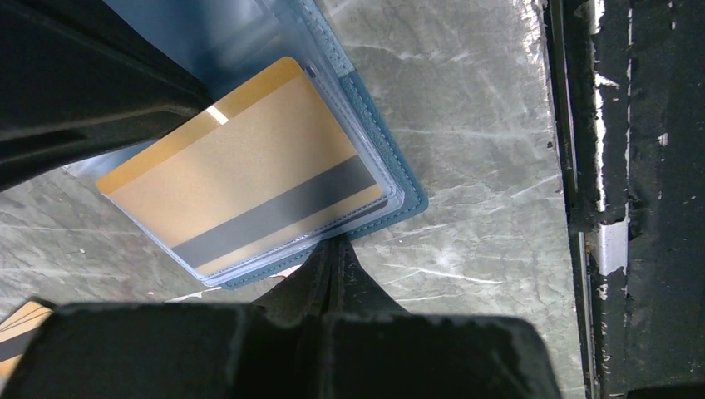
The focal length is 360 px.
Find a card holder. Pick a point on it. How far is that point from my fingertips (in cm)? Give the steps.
Where the fingertips would meet: pixel (336, 243), depth ≈ 14.9 cm
Card holder: pixel (278, 174), depth ≈ 11.8 cm
Ahead = object depth - fingertip depth = 11.8 - 14.9 = -3.1 cm
Right of the fingertips ≈ -1.8 cm
Down from the fingertips ≈ -2.7 cm
Straight-line distance = √(ahead² + right² + down²) = √((-3.1)² + (-1.8)² + (-2.7)²) = 4.5 cm
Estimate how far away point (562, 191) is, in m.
0.132
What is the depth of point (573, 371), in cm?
19.8
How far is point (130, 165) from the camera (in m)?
0.119
